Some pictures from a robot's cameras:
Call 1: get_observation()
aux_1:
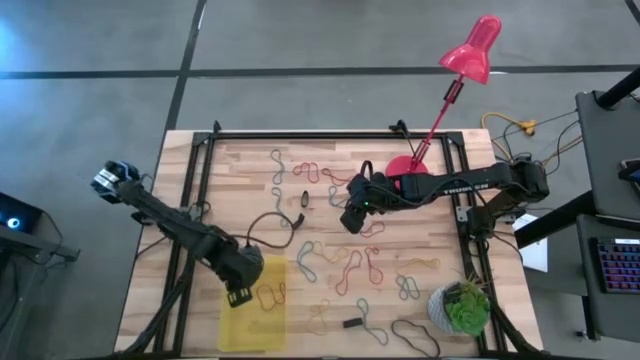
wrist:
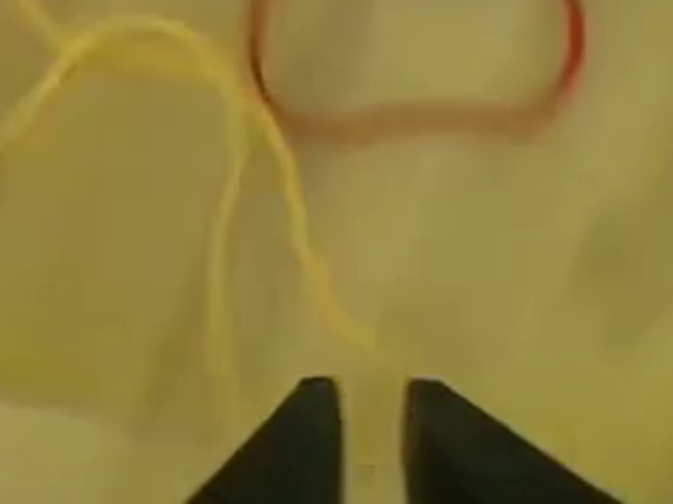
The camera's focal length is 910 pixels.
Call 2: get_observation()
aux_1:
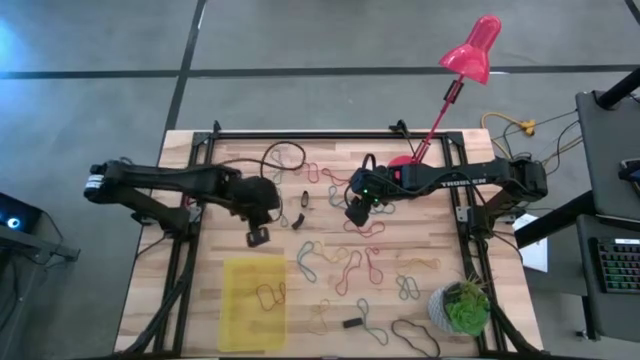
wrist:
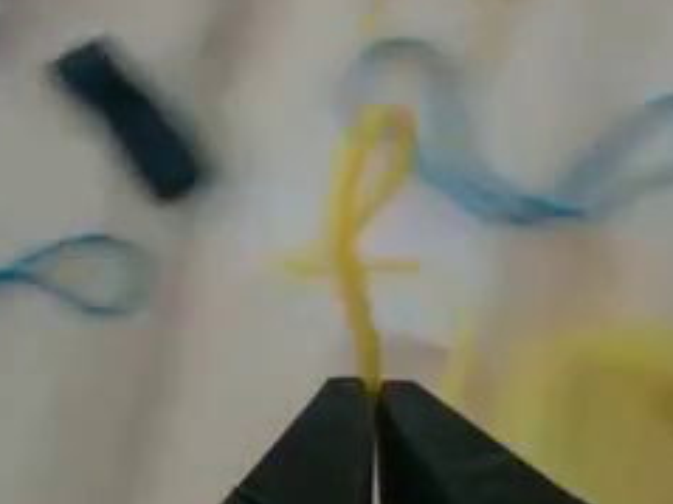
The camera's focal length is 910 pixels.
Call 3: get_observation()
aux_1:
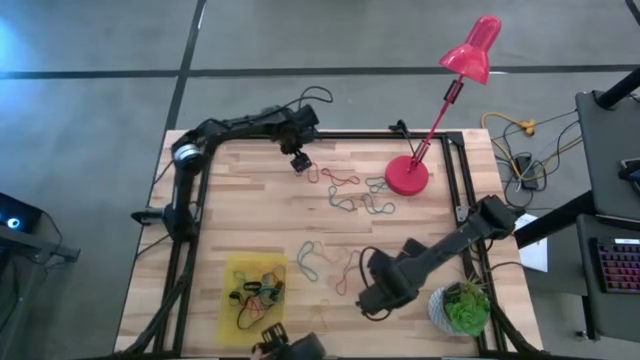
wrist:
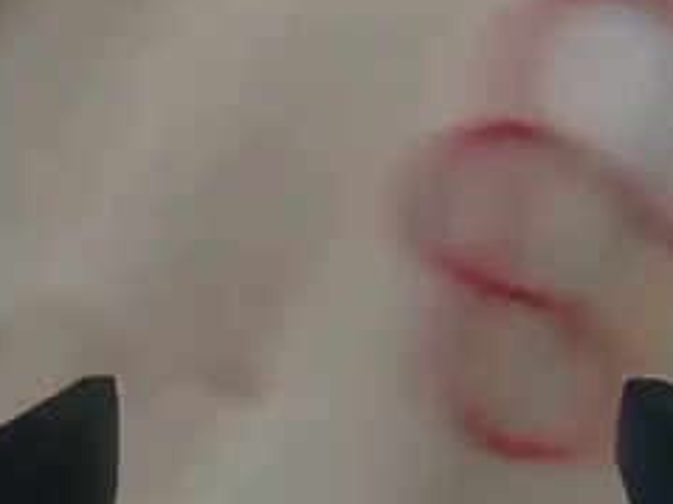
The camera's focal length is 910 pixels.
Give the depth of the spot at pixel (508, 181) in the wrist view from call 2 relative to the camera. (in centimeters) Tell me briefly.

I'd estimate 30.9 centimeters.

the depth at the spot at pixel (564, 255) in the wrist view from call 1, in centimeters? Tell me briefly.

It's 23.7 centimeters away.

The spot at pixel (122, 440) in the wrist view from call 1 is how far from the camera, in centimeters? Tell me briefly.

Roughly 21.4 centimeters from the viewpoint.

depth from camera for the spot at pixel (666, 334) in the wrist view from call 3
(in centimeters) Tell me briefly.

Around 16.7 centimeters.

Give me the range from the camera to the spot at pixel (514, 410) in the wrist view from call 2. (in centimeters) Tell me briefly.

Close to 30.4 centimeters.

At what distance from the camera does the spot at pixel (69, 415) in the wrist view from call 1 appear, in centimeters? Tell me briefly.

Its depth is about 20.7 centimeters.

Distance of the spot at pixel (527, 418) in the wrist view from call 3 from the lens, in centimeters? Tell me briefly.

Looks like 17.0 centimeters.

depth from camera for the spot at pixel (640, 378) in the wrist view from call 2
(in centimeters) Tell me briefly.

It's 31.1 centimeters away.

